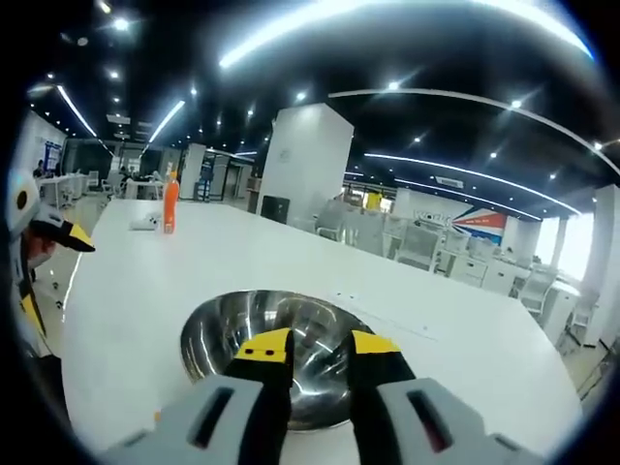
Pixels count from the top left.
Q: The spot at x=205, y=251 or the spot at x=435, y=124: which one is farther away from the camera?
A: the spot at x=435, y=124
Q: Which has more distance from the camera: the spot at x=379, y=100 or the spot at x=295, y=62?
A: the spot at x=379, y=100
Q: how far away is the spot at x=486, y=258 from the spot at x=295, y=62
Roughly is fine.
A: approximately 343cm
Q: If I'm looking through this camera, how far away is the spot at x=486, y=258? Roughly is fine.
A: approximately 164cm
Q: How far is it from the spot at x=205, y=251 over to the spot at x=435, y=124? Roughly is fine.
A: approximately 393cm
Q: How far from the camera would you say the spot at x=384, y=132 is? Roughly is fine.
A: approximately 381cm
Q: How far into the scene is the spot at x=312, y=132, counting from the camera? Roughly is fine.
A: approximately 292cm
